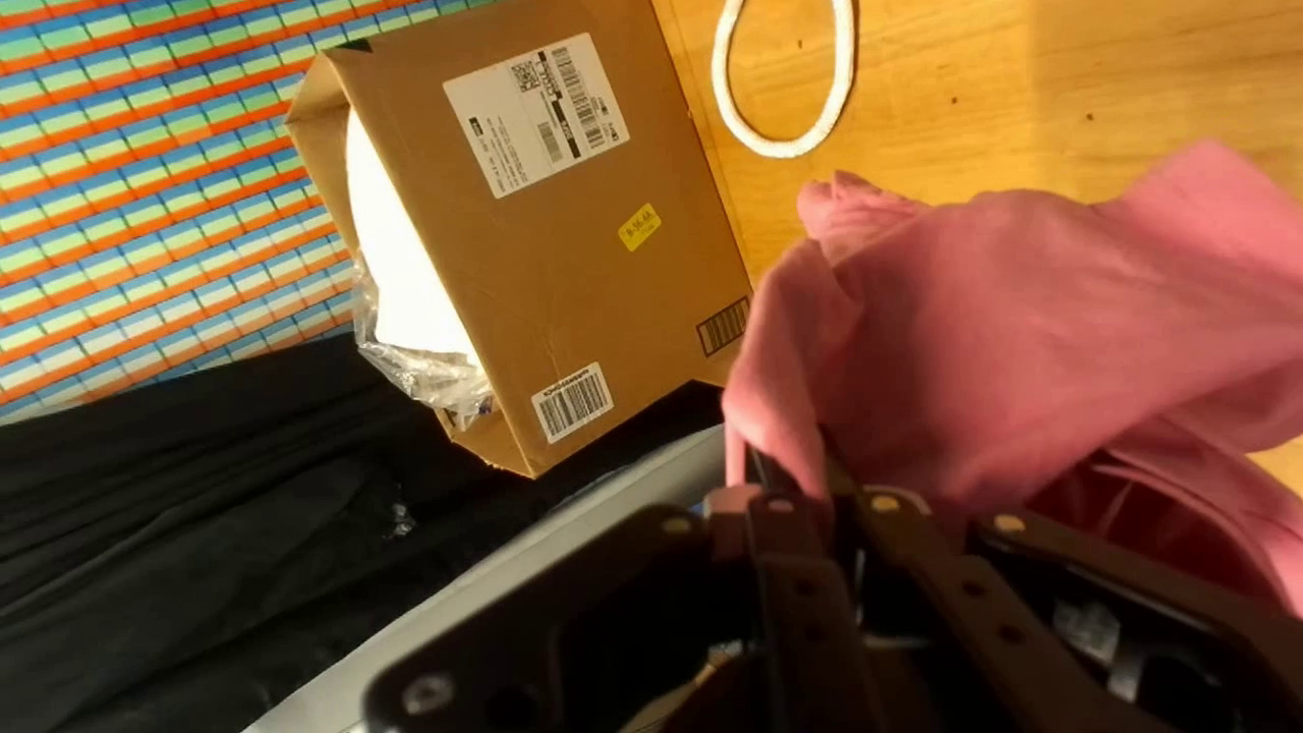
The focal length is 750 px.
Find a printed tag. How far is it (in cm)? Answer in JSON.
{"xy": [535, 108], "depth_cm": 65.5}
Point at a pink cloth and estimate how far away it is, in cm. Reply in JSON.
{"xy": [1029, 344], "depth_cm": 17.0}
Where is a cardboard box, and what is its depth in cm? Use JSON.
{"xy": [581, 247], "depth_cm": 68.8}
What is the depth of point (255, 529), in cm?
88.1
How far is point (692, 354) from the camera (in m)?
0.775
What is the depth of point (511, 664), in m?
0.090
